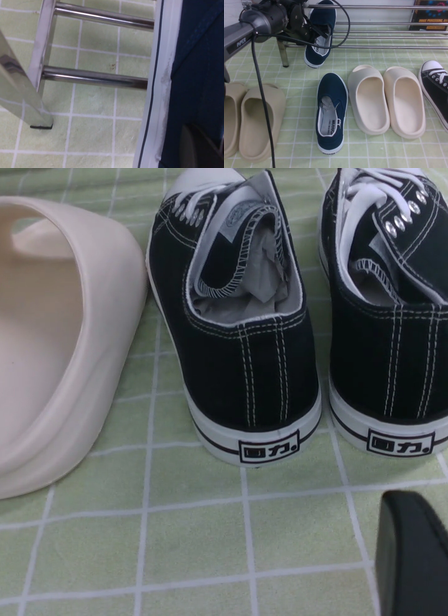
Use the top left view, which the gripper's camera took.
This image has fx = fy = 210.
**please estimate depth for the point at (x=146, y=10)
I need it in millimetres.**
287

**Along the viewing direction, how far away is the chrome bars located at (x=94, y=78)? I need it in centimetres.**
17.1

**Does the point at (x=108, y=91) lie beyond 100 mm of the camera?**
yep

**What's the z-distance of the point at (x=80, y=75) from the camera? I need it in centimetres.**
16.9

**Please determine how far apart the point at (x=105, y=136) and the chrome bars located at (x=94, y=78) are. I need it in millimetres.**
84

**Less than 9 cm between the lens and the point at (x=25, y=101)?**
nope

